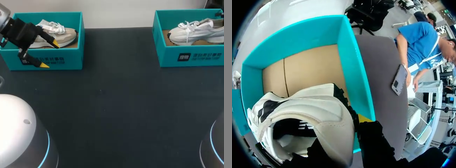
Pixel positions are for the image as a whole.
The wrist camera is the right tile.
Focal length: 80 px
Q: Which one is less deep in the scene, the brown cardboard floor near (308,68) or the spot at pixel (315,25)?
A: spot at pixel (315,25)
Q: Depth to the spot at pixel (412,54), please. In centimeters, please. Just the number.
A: 41.4
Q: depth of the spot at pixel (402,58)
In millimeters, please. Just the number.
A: 450
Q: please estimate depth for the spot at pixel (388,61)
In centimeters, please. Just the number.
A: 30.3
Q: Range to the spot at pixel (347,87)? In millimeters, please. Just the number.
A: 243
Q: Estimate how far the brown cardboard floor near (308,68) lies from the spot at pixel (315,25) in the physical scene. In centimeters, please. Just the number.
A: 14.1
